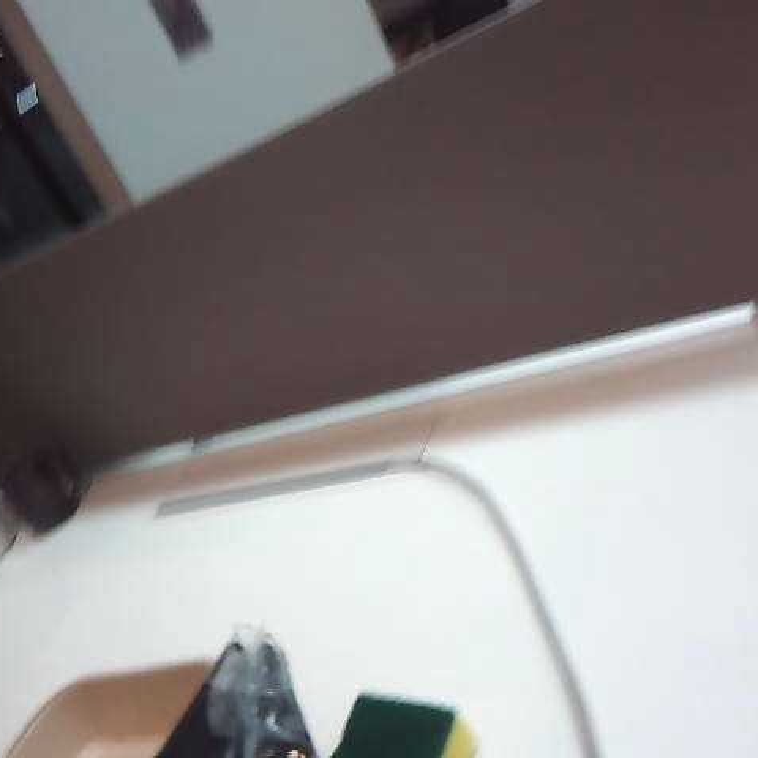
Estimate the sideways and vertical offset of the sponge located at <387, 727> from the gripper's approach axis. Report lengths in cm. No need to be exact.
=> 5 cm to the right / 29 cm down.
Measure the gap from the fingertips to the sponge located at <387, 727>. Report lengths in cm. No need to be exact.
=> 35 cm.
